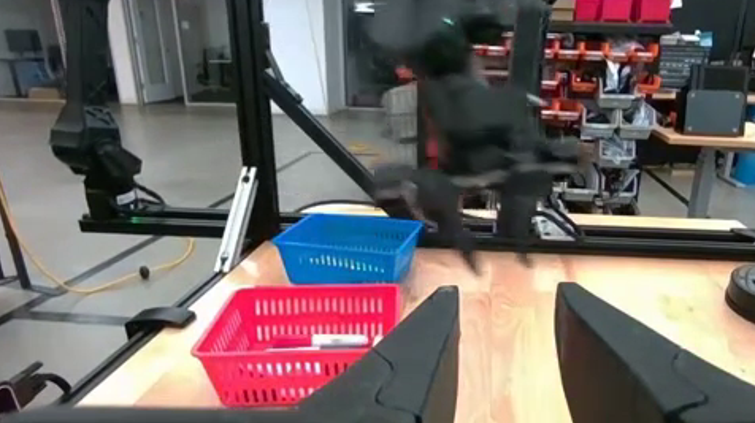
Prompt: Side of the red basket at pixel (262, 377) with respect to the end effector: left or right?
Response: left

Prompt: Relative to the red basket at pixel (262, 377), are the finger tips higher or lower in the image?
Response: higher

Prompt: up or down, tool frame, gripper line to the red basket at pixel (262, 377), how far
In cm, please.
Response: down 19

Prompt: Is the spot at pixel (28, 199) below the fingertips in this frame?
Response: no

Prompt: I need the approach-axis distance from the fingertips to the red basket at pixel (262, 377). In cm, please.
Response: 22

